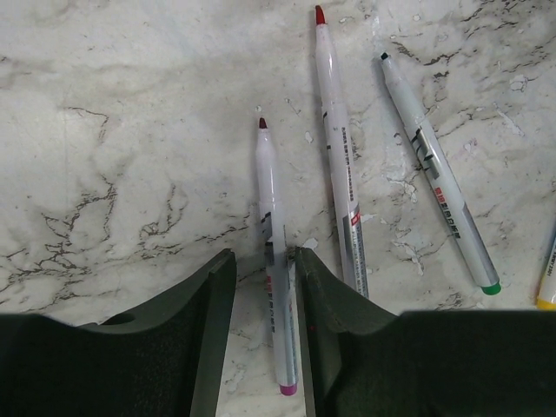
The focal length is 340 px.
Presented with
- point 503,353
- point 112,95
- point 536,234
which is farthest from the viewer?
point 536,234

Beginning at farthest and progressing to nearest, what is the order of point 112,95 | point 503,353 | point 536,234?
point 536,234
point 112,95
point 503,353

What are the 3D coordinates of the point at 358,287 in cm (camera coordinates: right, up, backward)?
(3.5, -3.4, -15.5)

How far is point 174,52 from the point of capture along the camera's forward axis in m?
0.126

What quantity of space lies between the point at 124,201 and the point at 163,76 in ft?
0.170

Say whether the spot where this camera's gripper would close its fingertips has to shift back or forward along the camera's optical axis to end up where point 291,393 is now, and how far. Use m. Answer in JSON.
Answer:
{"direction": "forward", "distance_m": 0.023}

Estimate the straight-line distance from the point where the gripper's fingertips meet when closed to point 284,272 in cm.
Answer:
1.2

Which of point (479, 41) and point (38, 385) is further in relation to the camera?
point (479, 41)

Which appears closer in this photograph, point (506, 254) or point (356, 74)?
point (356, 74)

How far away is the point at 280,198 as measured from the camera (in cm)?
14.7

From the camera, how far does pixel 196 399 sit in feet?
0.264

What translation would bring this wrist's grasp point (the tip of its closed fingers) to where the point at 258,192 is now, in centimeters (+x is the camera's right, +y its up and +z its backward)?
(-0.3, 2.7, 0.3)

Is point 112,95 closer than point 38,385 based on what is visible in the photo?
No

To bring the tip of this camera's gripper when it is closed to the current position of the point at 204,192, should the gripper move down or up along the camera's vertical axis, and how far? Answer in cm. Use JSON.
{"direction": "up", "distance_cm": 2.7}

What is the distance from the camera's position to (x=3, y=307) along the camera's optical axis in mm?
142

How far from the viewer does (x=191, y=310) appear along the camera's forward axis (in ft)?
0.265

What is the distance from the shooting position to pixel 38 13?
0.381 ft

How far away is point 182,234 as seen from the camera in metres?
0.146

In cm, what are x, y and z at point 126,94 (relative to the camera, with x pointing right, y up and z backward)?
(-5.8, 4.5, -12.7)

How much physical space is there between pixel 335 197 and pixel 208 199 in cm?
5.4

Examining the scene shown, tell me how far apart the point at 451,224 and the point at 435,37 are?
0.270 ft

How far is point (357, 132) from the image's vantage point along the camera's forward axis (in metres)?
0.146

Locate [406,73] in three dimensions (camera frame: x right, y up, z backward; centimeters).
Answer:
(5.3, 5.9, -14.3)

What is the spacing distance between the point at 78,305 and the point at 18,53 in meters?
0.100

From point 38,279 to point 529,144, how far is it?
0.229 metres

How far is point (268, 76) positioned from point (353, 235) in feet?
0.244

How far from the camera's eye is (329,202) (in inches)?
6.01
